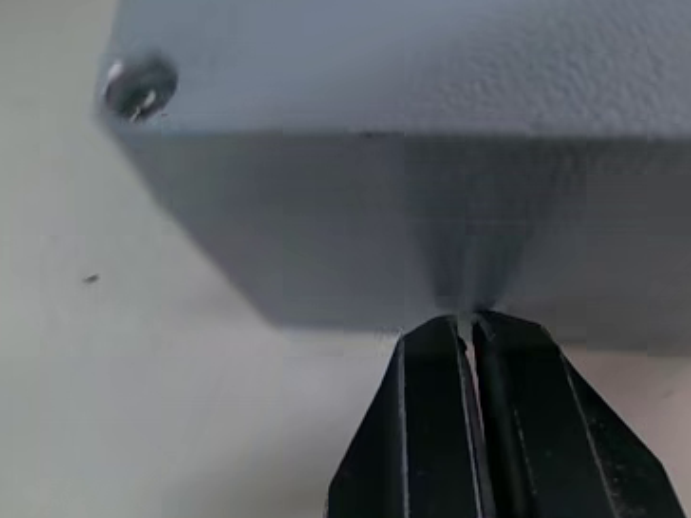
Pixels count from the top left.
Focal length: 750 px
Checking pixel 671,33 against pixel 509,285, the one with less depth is pixel 671,33.
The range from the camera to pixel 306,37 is 7.3 centimeters.
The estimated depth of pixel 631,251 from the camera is 7.8 centimeters.
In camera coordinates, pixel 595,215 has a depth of 7.3 centimeters.
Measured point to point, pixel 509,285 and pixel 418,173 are 2.5 centimeters apart.
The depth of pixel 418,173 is 7.2 centimeters.
